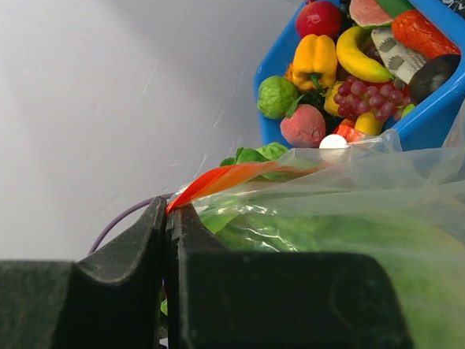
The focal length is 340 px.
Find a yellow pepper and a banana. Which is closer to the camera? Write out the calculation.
Yellow pepper: pixel (315, 57), depth ≈ 53.9 cm
Banana: pixel (364, 68), depth ≈ 48.6 cm
Comparison: 48.6 < 53.9
Closer: banana
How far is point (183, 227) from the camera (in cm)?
10.4
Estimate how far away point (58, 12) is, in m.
0.727
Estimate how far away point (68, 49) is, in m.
0.735
